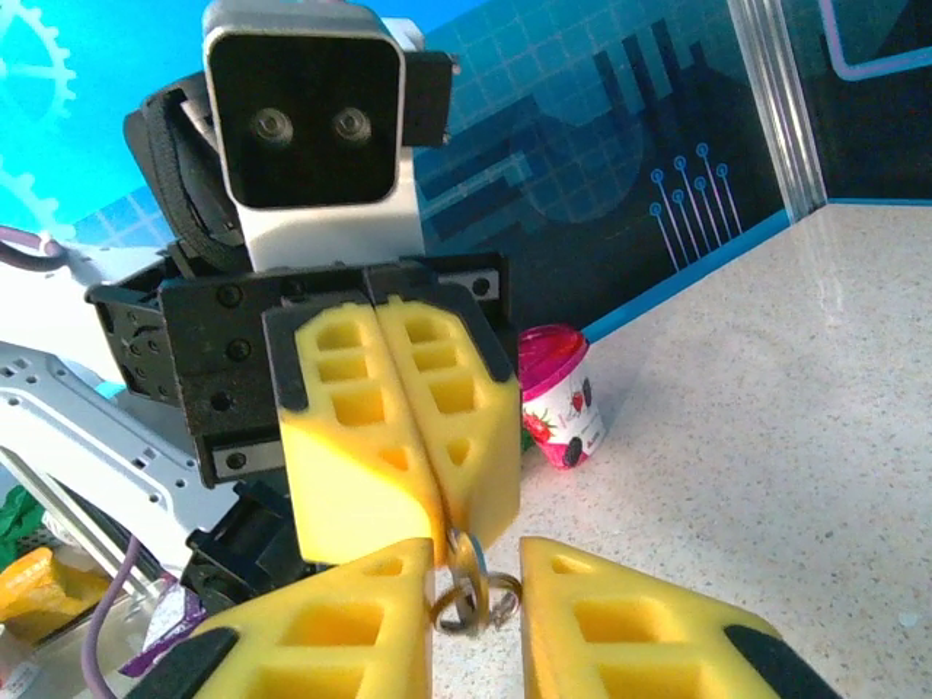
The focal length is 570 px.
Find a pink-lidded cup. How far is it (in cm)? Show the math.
Location: (561, 415)
Opposite edges: (544, 327), (572, 467)
Span in pixels = √((572 - 544)² + (467 - 327)²) = 143 px
True span ≈ 12.9 cm
Distance = focal length × true span / span in pixels = 570 × 12.9 / 143 = 51.4 cm
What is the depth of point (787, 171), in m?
0.782
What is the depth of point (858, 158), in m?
0.713
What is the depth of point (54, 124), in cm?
58.5
